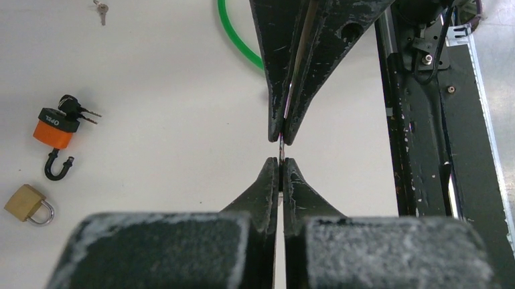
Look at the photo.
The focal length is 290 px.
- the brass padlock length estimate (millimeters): 57
